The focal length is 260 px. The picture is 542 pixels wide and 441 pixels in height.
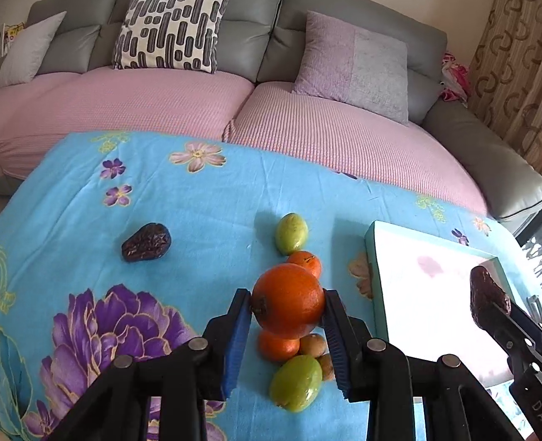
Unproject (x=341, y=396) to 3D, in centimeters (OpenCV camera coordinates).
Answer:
(6.1, 15.8, 18.3)

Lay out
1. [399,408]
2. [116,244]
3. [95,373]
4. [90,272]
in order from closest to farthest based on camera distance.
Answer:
[399,408]
[95,373]
[90,272]
[116,244]

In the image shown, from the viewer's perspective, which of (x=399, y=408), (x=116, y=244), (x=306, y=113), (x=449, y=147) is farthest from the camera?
(x=449, y=147)

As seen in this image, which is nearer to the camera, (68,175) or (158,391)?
(158,391)

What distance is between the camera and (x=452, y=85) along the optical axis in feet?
2.834

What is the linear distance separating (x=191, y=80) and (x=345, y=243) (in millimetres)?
633

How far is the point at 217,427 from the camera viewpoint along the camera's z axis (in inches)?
5.88

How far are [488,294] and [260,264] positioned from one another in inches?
8.66

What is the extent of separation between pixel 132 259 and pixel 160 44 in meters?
0.740

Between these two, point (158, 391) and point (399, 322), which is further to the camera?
point (399, 322)

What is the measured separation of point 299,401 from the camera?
157mm

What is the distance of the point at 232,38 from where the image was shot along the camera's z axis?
29.52 inches

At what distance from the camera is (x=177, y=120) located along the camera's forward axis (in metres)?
0.474

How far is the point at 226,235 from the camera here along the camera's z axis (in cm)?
28.7

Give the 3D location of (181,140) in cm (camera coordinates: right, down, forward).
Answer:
(-15.1, -13.4, 39.5)

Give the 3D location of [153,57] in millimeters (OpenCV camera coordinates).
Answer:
(-382, -521, 632)

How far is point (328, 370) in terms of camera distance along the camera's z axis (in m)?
0.186

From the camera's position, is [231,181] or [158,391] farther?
[231,181]

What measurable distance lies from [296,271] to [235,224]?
199 mm

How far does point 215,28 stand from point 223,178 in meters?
0.681

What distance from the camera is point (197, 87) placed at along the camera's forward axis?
1.973ft

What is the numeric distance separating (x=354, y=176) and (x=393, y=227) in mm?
159

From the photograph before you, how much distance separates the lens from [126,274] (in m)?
0.223
